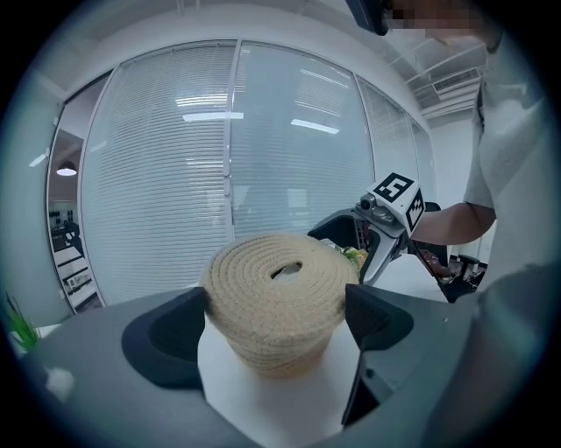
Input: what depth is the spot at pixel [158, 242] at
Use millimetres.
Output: 551 millimetres
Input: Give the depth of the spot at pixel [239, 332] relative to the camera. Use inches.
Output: 3.0 inches
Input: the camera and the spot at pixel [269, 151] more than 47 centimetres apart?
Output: Yes
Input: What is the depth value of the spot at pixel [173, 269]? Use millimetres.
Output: 590 millimetres
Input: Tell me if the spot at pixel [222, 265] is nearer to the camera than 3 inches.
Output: No
